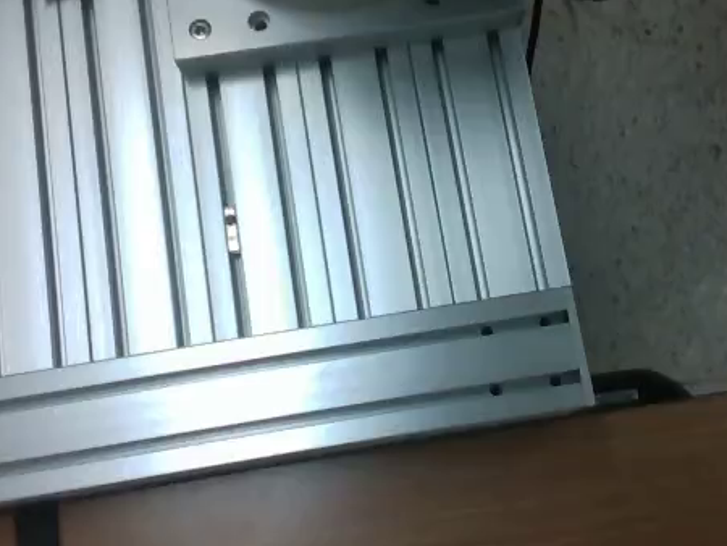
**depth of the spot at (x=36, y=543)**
20.9 inches.

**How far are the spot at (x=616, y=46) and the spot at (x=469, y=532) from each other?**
39.2 inches.

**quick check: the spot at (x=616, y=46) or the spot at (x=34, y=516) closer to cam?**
The spot at (x=34, y=516).

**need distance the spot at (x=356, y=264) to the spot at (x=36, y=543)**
8.8 inches.

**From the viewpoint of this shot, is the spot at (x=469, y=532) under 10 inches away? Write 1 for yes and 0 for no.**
0

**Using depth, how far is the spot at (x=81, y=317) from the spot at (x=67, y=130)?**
3.9 inches.

